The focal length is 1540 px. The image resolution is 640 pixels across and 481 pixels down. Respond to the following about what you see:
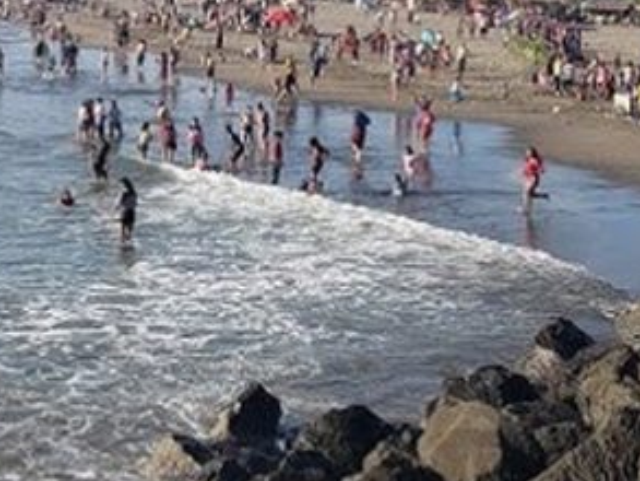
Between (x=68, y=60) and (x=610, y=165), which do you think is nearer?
(x=610, y=165)

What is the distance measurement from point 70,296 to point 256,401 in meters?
6.95

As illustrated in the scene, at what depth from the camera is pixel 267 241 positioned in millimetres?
26620

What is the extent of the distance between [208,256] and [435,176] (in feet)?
34.1

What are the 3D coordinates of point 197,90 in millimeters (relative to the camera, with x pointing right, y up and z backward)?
(-4138, 5056, -51772)

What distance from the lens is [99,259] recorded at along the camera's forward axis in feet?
81.2

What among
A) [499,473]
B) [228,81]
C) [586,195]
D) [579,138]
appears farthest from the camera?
[228,81]

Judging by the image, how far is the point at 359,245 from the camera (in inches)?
1037

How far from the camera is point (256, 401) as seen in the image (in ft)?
52.0

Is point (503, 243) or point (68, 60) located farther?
point (68, 60)

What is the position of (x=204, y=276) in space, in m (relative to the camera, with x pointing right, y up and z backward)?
(-1.79, -0.55, -23.76)

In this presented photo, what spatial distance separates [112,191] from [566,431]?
18891mm

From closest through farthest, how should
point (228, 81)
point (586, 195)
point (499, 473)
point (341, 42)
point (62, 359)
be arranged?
point (499, 473) → point (62, 359) → point (586, 195) → point (228, 81) → point (341, 42)

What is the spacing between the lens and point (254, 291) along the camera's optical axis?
22.7 m

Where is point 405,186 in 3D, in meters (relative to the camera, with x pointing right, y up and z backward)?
(1.76, 1.11, -32.04)

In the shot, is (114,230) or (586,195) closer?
(114,230)

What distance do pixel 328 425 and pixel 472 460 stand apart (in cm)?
204

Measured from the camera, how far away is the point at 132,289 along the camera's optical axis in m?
22.7

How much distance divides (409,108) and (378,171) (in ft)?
37.8

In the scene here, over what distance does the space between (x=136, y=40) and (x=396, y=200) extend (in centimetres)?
4192

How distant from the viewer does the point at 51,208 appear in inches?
1149

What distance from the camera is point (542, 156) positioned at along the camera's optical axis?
124 ft

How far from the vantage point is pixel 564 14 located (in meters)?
74.4
